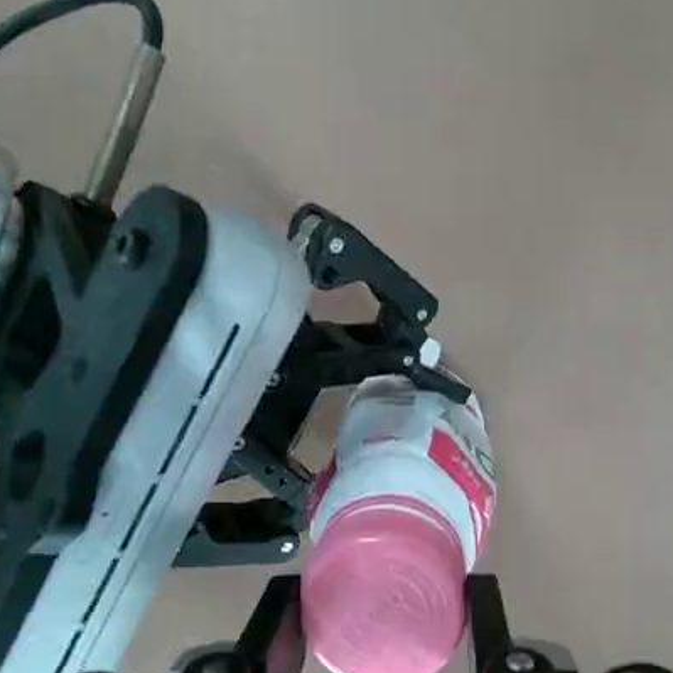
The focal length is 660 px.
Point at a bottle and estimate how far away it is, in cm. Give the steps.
Position in the image: (405, 491)
Opposite edges: (312, 514), (476, 555)
Apparent size = sqrt((476 - 312)^2 + (555 - 514)^2) = 169 px
Actual size ≈ 4.6 cm
Depth = focal length * actual size / apparent size = 660 * 4.6 / 169 = 18.0 cm
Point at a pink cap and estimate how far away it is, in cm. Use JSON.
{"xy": [385, 570], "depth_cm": 14.5}
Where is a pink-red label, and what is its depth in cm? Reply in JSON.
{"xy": [449, 454], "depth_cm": 19.7}
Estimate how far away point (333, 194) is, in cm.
33.4
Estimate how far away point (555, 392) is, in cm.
34.3
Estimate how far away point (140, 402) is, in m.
0.115
